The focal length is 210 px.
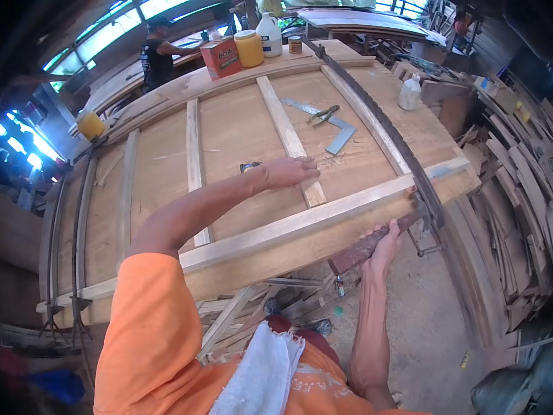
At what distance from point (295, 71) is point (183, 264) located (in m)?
0.848

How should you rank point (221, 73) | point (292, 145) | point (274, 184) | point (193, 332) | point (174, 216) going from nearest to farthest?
point (193, 332), point (174, 216), point (274, 184), point (292, 145), point (221, 73)

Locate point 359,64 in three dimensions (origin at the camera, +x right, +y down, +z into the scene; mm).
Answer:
(395, -715, 819)

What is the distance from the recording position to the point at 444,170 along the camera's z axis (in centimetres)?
50.7

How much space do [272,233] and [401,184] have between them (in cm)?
37.0

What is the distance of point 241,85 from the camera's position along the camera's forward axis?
808mm

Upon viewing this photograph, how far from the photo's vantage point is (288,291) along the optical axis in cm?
144.3

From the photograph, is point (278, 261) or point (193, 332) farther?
point (278, 261)

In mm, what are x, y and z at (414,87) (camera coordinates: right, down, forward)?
(505, -465, 578)

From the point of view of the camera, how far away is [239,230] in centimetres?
53.7

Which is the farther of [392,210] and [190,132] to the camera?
[190,132]

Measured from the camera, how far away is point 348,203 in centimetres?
48.9

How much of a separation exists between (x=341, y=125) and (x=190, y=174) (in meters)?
0.500

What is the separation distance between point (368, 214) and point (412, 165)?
20.2 cm

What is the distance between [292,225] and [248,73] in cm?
73.6

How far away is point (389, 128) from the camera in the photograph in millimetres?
559

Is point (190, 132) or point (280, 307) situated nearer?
point (190, 132)

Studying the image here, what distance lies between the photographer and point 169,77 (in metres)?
1.803

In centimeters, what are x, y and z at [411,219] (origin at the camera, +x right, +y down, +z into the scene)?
(33.2, 2.5, 44.6)

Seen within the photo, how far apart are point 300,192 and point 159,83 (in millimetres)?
2099

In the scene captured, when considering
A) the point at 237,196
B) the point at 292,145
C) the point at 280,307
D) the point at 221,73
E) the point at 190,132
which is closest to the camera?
the point at 237,196

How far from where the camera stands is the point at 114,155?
0.734 m

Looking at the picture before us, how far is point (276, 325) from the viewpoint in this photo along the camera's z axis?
35.57 inches
